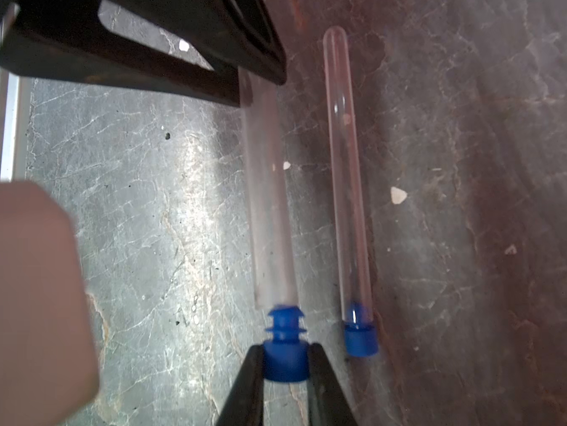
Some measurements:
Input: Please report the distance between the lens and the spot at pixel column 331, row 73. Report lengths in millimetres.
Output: approximately 167 millimetres
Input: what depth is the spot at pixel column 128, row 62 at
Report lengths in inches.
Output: approximately 3.2 inches
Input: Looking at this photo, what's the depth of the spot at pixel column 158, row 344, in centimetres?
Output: approximately 16.2 centimetres
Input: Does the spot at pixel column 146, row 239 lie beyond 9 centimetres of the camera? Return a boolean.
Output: true
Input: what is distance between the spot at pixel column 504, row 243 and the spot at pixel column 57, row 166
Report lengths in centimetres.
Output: approximately 26.7 centimetres
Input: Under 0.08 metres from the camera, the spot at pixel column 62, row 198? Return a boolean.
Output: false
